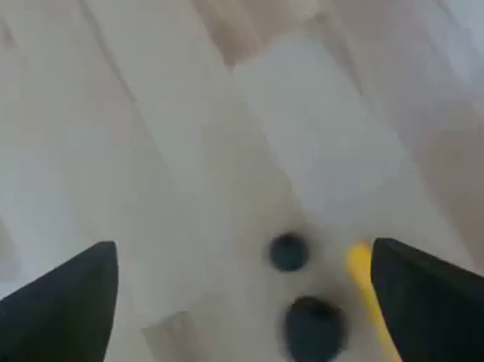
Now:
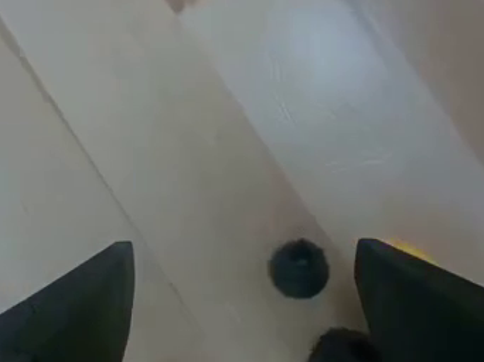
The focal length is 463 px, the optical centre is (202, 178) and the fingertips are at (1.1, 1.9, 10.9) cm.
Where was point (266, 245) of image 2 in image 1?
[266, 234]
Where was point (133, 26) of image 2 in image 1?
[200, 73]
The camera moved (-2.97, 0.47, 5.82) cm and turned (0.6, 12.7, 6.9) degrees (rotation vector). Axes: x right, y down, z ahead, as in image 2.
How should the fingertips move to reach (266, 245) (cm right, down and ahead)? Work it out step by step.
Same point in image 1: (266, 234)
Lens distortion: small
Corrected for the turn = (266, 234) rotated by (-0.6, -12.7, -6.9) degrees = (170, 237)
Parallax in x = 170 − 266 = -96 px
Pixels from centre = 170 − 202 = -32 px
Depth = (focal length × move right − pixels from centre × move ahead) / parallax = (463 × (-2.97) − (-32) × 5.82) / (-96) = (-1375.11 − (-186.24)) / (-96) = -1188.87 / (-96) = 12.4 cm
Right of the camera = (x − centre x) × depth / focal length = (266 − 202) × 12.4 / 463 = 1.7 cm
Down from the camera = (y − centre y) × depth / focal length = (245 − 178) × 12.4 / 463 = 1.8 cm
From the fingertips = (right, down, depth) − fingertips = (1.7, 1.8, 12.4) − (1.1, 1.9, 10.9) = (0.6, -0.1, 1.5) cm
Between the fingers? maybe
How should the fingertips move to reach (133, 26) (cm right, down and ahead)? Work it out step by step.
Same point in image 1: (200, 73)
Lens distortion: small
Corrected for the turn = (200, 73) rotated by (-0.6, -12.7, -6.9) degrees = (83, 82)
Parallax in y = 82 − 26 = 56 px
Pixels from centre = 82 − 178 = -96 px
Depth = (focal length × move down − pixels from centre × move ahead) / parallax = (463 × 0.47 − (-96) × 5.82) / 56 = (217.61 − (-558.72)) / 56 = 776.33 / 56 = 13.9 cm
Right of the camera = (x − centre x) × depth / focal length = (133 − 202) × 13.9 / 463 = -2.1 cm
Down from the camera = (y − centre y) × depth / focal length = (26 − 178) × 13.9 / 463 = -4.6 cm
From the fingertips = (right, down, depth) − fingertips = (-2.1, -4.6, 13.9) − (1.1, 1.9, 10.9) = (-3.2, -6.5, 3.0) cm
Between the fingers? no
